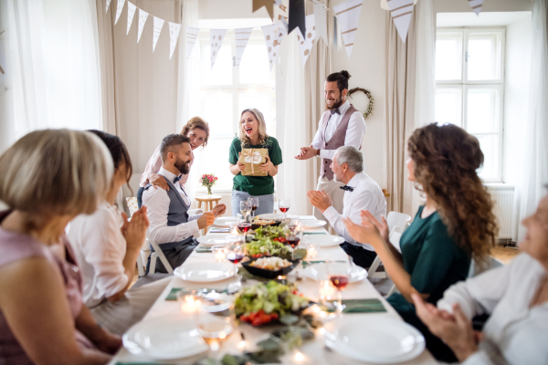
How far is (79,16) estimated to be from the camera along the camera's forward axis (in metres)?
4.03

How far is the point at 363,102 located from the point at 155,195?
11.0 feet

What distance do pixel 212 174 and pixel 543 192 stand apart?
4.08m

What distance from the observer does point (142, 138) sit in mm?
4926

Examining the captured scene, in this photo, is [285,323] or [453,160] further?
[453,160]

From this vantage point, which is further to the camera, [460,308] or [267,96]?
[267,96]

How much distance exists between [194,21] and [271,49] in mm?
1872

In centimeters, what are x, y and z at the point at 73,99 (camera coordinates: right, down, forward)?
(-222, -91, 393)

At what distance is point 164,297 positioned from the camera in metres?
1.30

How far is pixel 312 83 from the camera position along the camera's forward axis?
468 centimetres

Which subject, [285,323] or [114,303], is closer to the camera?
[285,323]

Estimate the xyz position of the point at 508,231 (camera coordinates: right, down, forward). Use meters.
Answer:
(3.30, 0.69, 5.00)

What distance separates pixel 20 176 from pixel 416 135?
1349 millimetres

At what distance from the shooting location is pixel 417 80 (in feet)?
15.4

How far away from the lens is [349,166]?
2561 mm

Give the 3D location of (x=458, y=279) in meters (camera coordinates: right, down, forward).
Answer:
(0.69, 0.36, 1.33)

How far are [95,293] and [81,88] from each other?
132 inches

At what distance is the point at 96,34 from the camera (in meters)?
4.33

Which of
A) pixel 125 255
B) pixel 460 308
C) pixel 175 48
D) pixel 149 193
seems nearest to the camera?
pixel 460 308

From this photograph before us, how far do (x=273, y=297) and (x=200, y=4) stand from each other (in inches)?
184

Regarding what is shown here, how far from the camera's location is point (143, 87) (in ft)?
16.0

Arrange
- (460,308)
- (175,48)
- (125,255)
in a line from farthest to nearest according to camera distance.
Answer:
(175,48) → (125,255) → (460,308)

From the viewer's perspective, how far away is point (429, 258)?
1297mm
